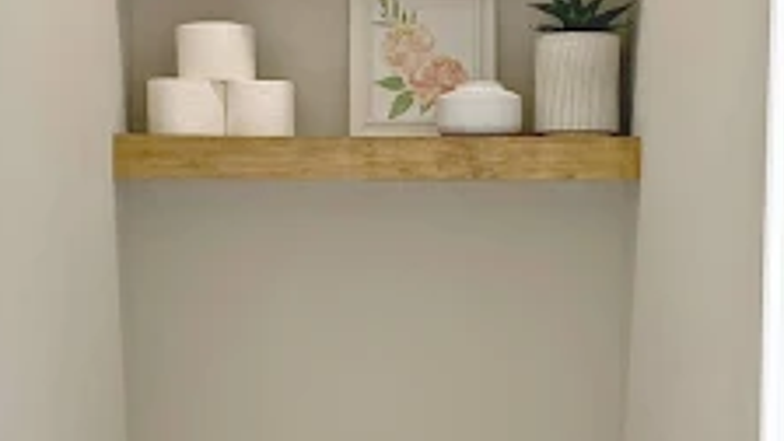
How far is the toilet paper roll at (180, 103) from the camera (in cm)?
279.9
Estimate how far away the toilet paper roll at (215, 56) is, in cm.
283.0
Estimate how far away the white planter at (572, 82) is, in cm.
283.8
